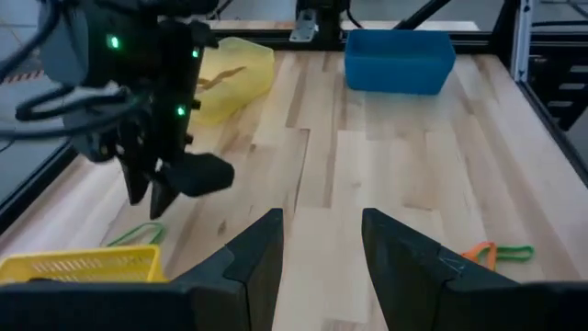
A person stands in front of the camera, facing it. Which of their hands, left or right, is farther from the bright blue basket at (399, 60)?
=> right
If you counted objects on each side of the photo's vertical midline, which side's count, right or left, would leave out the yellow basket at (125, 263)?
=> right
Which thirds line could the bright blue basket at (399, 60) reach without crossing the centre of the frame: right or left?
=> right
